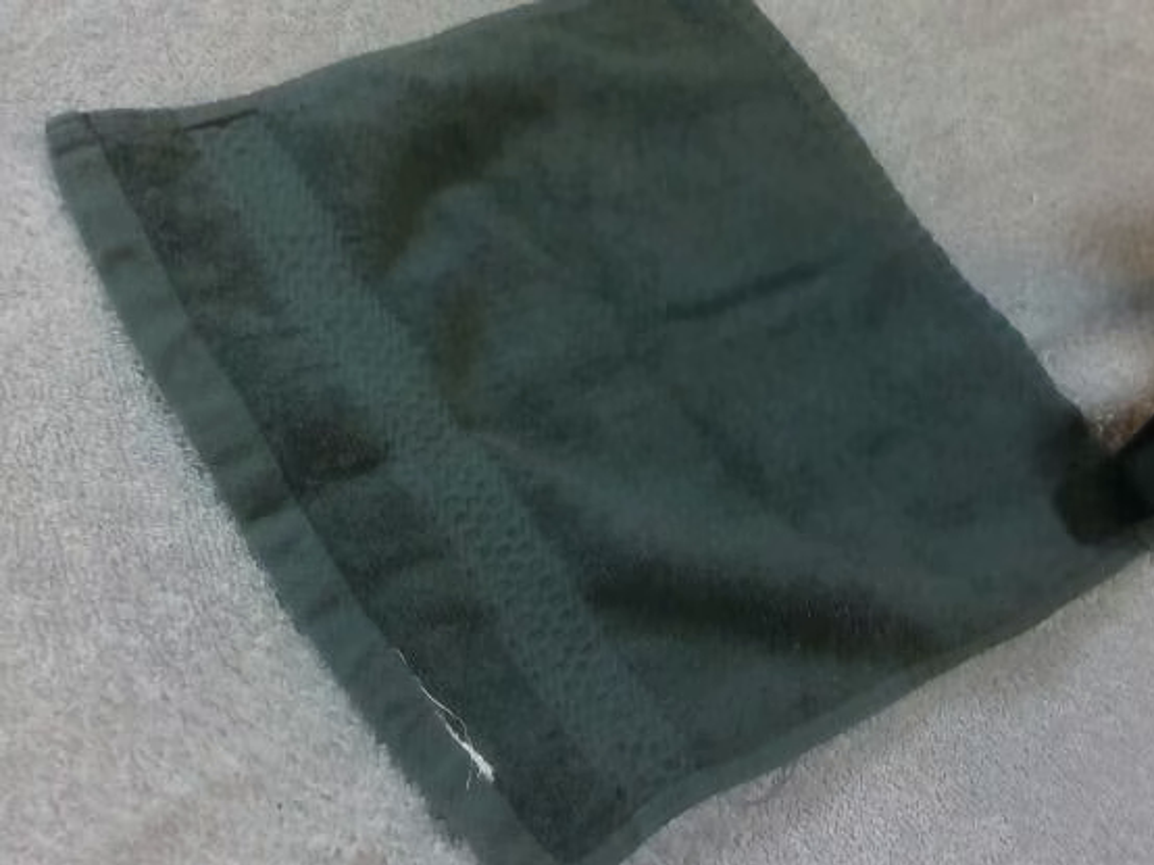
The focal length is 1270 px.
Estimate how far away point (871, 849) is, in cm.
36.9
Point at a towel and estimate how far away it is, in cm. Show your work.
Location: (605, 417)
Endpoints: (406, 44), (820, 741)
Apparent span = sqrt((820 - 406)**2 + (741 - 44)**2) = 811 px
Actual span ~ 27.7 cm
Depth = focal length * actual span / apparent span = 1270 * 27.7 / 811 = 43.4 cm
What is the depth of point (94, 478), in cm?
34.4
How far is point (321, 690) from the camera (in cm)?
33.8
